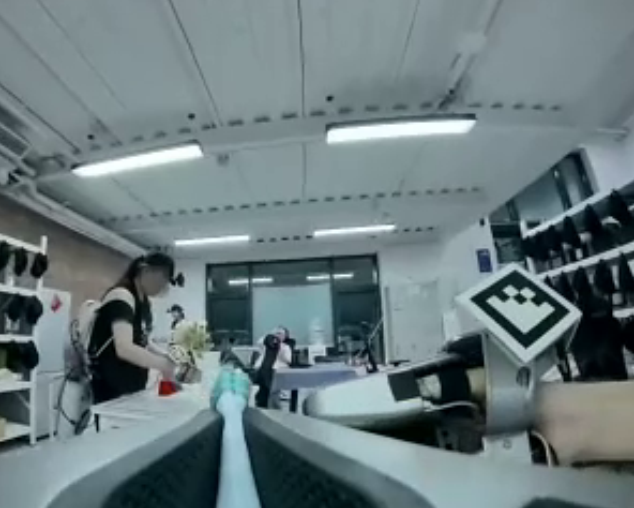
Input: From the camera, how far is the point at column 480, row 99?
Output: The depth is 276.9 cm.
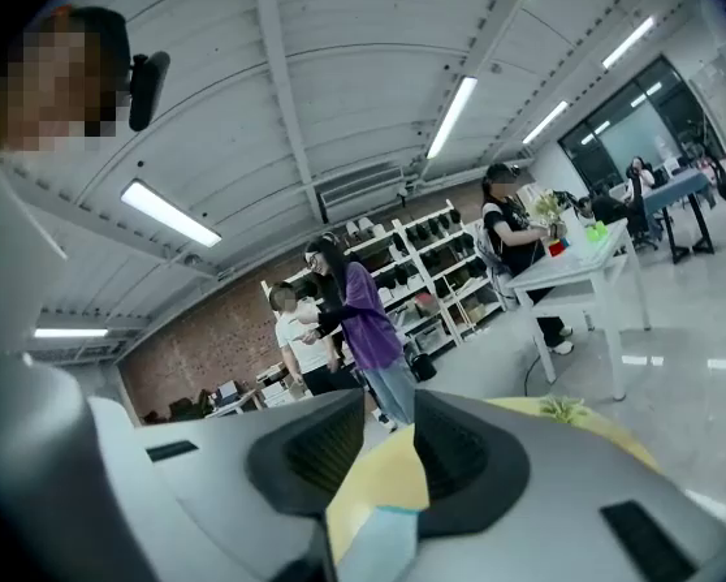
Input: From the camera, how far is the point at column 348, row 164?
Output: The depth is 247.3 cm.
